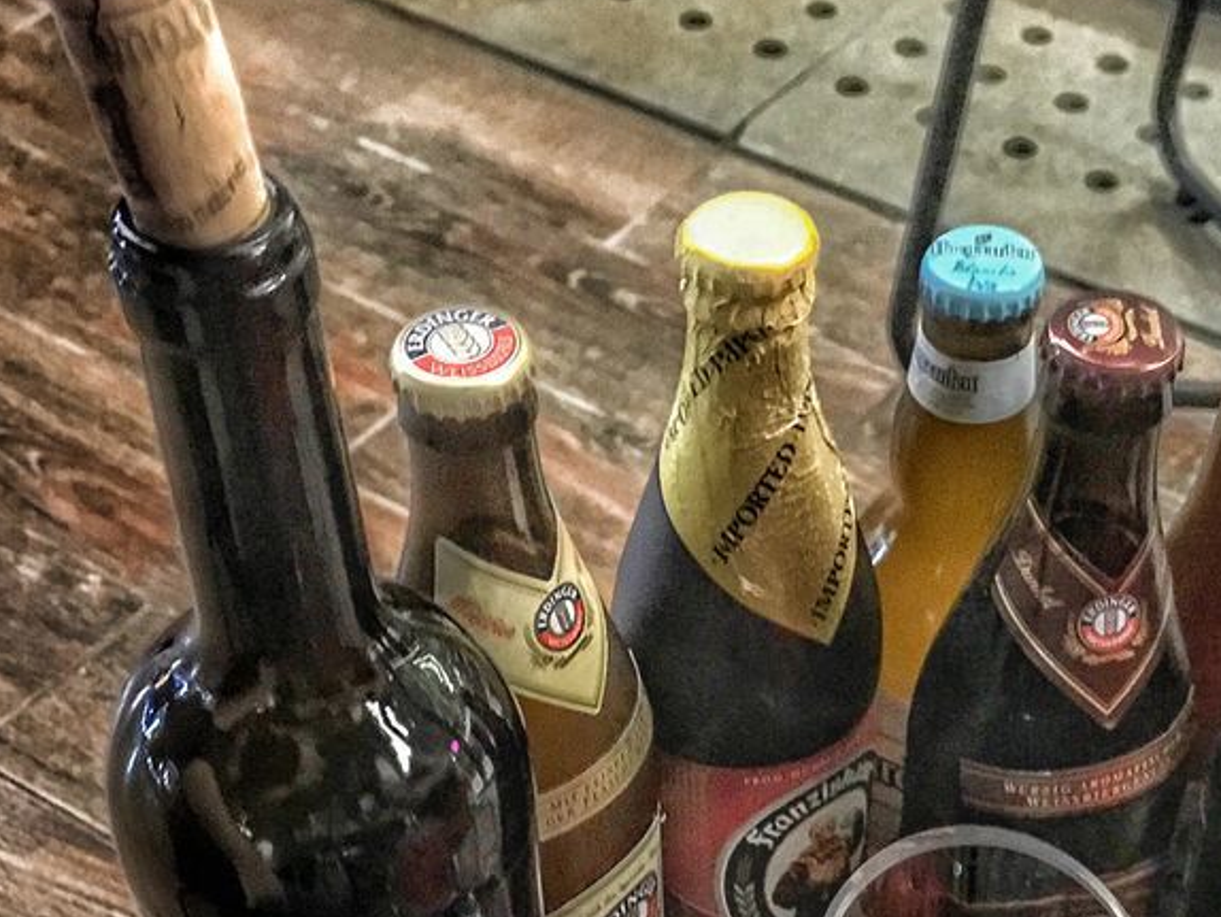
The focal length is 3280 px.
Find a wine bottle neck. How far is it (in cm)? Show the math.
Position in the image: (254, 443)
Endpoints: (205, 252), (313, 667)
Size in pixels = sqrt((313 - 205)^2 + (667 - 252)^2) = 429 px
Real size ≈ 7.0 cm
Distance = focal length * real size / size in pixels = 3280 * 7.0 / 429 = 53.5 cm
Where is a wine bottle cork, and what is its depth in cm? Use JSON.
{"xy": [158, 75], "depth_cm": 47.2}
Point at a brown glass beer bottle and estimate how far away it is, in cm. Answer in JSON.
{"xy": [751, 641], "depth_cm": 68.0}
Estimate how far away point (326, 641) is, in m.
0.577
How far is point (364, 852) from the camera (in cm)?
58.2
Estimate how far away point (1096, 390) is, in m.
0.620
